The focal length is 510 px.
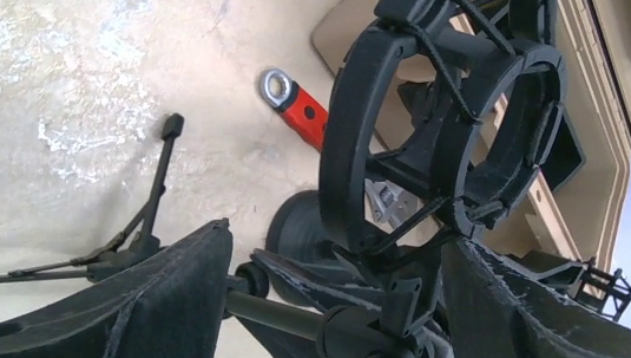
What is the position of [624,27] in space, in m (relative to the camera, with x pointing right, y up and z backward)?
(0.369, 0.180, -0.560)

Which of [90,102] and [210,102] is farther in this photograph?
[210,102]

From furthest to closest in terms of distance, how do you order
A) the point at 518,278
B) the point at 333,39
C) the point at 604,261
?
the point at 604,261, the point at 333,39, the point at 518,278

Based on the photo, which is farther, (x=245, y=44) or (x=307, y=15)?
(x=307, y=15)

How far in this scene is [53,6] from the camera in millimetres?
340

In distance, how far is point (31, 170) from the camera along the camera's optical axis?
13.19 inches

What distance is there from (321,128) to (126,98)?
180mm

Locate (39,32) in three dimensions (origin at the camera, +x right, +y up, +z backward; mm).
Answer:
(-176, 94, -336)

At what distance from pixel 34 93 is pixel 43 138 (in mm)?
29

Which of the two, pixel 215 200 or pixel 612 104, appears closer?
pixel 215 200

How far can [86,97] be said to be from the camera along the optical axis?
1.168 ft

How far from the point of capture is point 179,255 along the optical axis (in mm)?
114

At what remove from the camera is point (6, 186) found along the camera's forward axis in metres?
0.33

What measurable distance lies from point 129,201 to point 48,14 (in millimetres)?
134

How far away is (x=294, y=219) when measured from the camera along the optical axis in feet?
1.53

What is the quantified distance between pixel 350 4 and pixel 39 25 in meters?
0.26

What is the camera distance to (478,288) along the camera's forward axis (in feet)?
0.32

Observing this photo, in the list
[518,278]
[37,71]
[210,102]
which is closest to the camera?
[518,278]

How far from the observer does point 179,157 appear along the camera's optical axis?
0.40 metres

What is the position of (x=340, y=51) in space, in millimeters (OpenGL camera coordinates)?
(24, 120, -471)

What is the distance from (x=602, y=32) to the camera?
22.05 inches

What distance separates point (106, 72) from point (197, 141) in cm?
8.4

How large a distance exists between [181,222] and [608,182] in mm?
563
